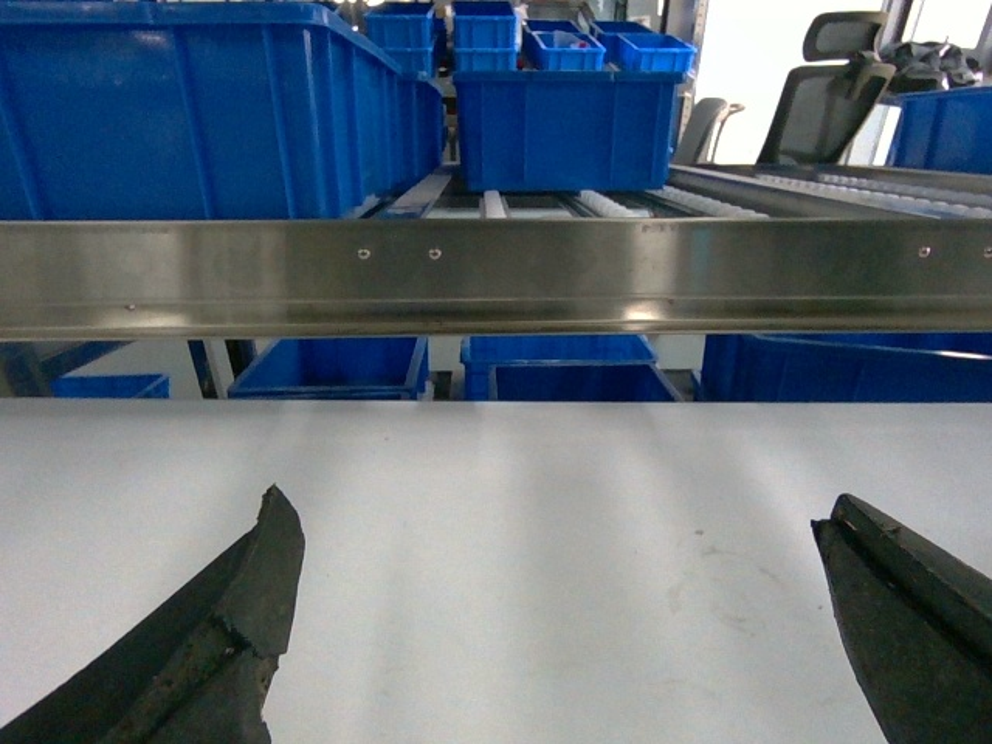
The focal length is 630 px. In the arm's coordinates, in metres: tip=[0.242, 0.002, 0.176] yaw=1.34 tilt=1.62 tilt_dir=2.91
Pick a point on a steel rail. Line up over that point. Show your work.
Steel rail: at (496, 279)
Going straight down, the gripper lands: below the image
Gap right in the image: about -0.019 m
Gap up in the image: about 0.429 m
Image right, in the arm's axes = (cos(yaw), sin(yaw)) = (cos(1.34), sin(1.34)) = (0.229, 0.973)
Image up, in the arm's axes = (-sin(yaw), cos(yaw)) = (-0.973, 0.229)
Move = gap right * image right + gap up * image up = -0.019 * (0.229, 0.973) + 0.429 * (-0.973, 0.229) = (-0.422, 0.080) m
Goal = tip + move = (0.242, 0.002) + (-0.422, 0.080) = (-0.180, 0.082) m
Distance to move = sqrt((-0.422)^2 + 0.080^2) = 0.430 m
Lined up before the move (within 0.02 m)? 0.430 >= 0.02, so no
